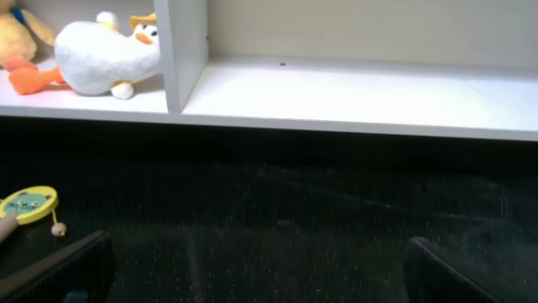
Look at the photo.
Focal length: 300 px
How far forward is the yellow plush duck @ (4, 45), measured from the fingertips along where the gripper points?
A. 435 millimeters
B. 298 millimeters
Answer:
B.
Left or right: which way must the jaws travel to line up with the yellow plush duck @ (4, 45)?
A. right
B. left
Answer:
B.
